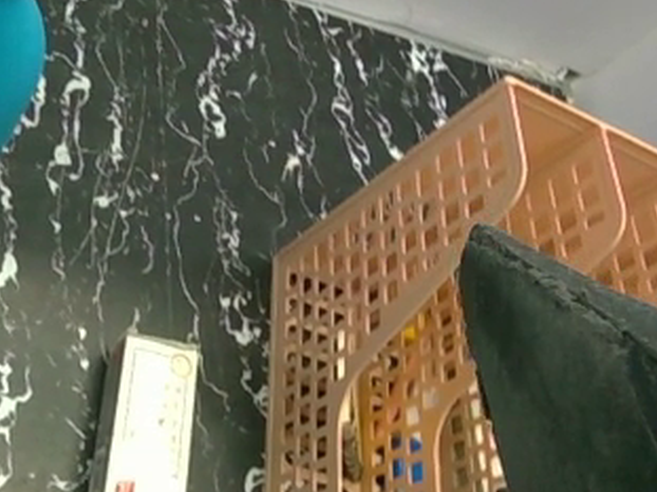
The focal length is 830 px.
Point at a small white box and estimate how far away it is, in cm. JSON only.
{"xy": [140, 467], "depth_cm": 51.6}
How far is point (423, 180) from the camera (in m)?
0.55
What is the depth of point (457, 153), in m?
0.53
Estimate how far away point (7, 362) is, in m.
0.55
